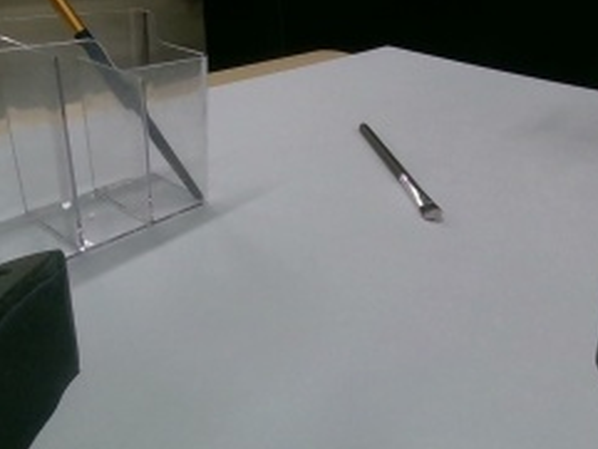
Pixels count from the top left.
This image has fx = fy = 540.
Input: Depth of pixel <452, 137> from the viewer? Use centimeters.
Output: 44.9
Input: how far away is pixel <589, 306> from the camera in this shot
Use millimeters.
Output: 258
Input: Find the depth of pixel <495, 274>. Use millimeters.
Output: 277
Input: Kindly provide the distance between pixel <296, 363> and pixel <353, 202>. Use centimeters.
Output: 14.7
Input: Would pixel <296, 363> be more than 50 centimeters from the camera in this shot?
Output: no
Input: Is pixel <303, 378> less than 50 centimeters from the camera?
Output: yes
